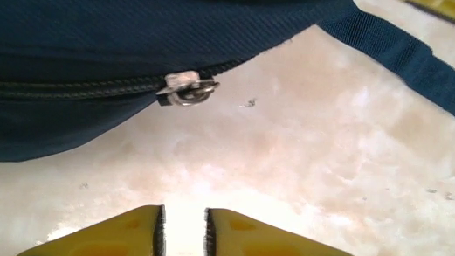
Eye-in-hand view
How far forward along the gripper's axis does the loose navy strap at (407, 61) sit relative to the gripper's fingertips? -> Looks like 11.9 cm.
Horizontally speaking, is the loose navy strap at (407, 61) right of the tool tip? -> Yes
